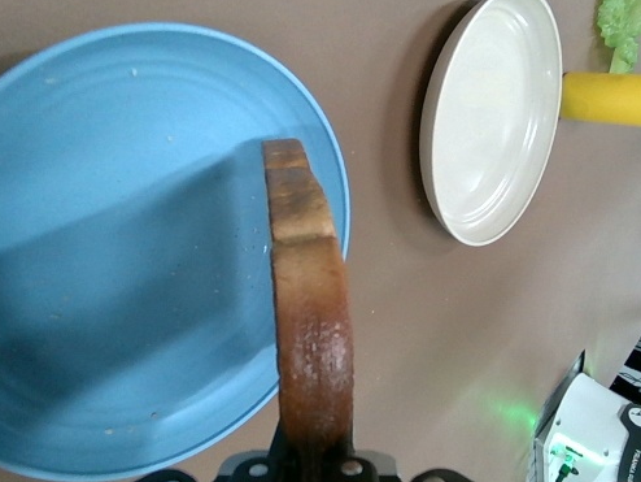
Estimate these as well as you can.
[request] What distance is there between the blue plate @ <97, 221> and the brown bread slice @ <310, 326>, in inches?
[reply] About 5.3 in
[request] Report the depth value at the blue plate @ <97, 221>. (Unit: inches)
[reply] About 8.4 in
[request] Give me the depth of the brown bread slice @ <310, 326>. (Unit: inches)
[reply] About 4.6 in
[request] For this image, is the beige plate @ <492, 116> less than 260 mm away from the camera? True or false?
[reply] False
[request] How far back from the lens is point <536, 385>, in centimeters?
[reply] About 72.6 cm
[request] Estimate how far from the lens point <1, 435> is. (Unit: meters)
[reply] About 0.194 m
